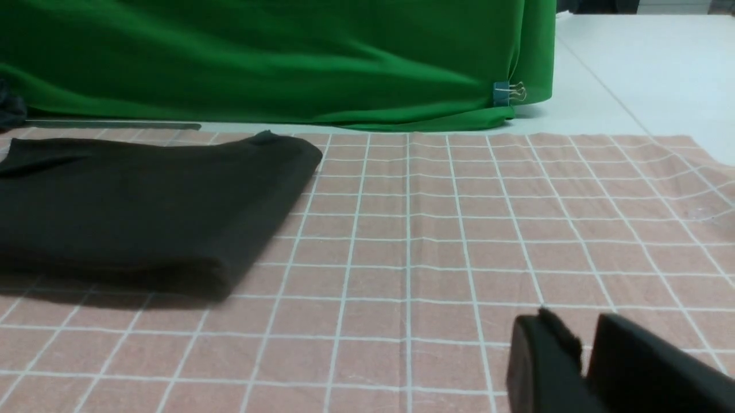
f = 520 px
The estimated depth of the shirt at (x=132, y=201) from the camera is 17.9 inches.
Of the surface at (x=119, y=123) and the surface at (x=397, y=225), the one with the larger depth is the surface at (x=119, y=123).
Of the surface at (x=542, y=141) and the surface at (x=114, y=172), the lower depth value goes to the surface at (x=114, y=172).
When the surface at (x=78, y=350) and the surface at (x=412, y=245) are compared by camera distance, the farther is the surface at (x=412, y=245).
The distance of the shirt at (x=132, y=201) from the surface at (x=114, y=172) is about 2.5 inches.
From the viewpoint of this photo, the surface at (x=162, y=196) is 18.1 inches away.
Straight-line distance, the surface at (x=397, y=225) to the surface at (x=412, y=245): 1.3 inches.
